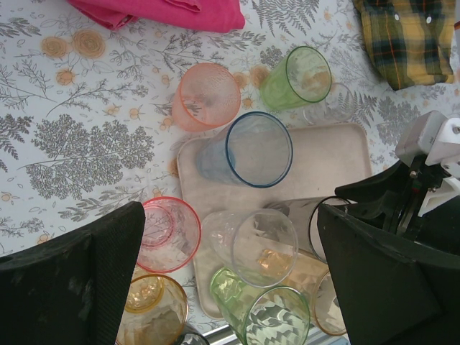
How far ahead of the fingertips is the tray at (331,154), measured along the gripper's pointing direction?
11.2 inches

left/right distance from the fingertips to the tray
7.5 inches right

